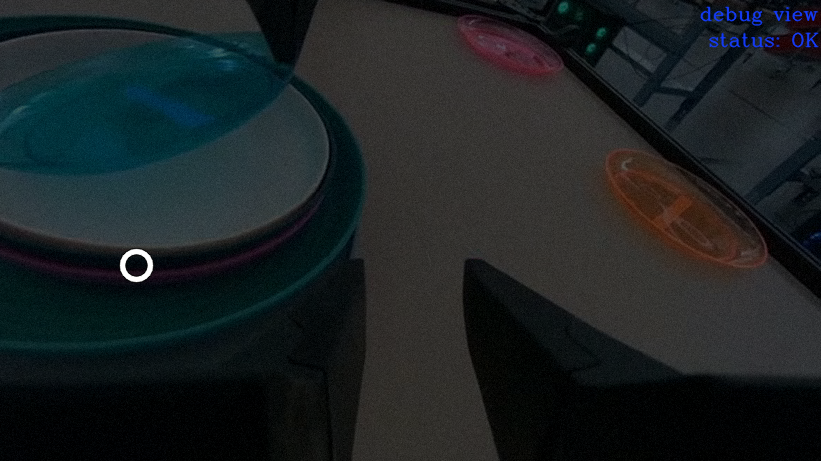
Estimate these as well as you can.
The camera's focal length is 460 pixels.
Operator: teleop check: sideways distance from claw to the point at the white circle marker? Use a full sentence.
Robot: The lateral shift required before the jaws line up with the point at the white circle marker is 10.6 cm to the left.
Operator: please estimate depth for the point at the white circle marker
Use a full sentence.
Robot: In this image, the depth of the point at the white circle marker is roughly 18.1 cm.
